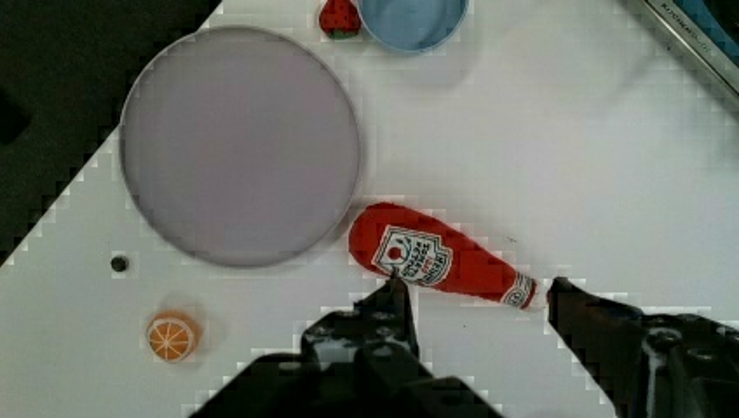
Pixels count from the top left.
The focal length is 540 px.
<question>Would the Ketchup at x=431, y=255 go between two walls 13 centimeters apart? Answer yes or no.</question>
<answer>yes</answer>
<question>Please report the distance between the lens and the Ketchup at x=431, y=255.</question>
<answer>53.1 centimeters</answer>
